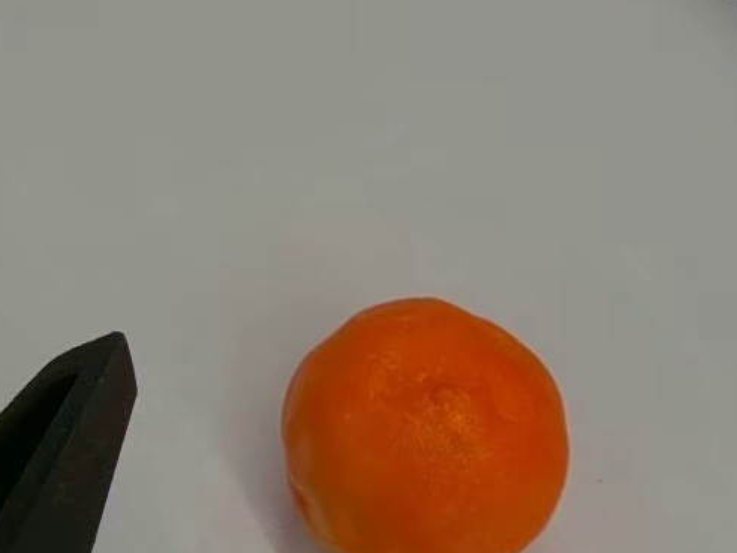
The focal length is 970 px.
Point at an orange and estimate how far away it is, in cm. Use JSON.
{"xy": [424, 442], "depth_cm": 23.5}
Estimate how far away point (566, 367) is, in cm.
33.7
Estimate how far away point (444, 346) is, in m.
0.246
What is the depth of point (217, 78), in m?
0.375
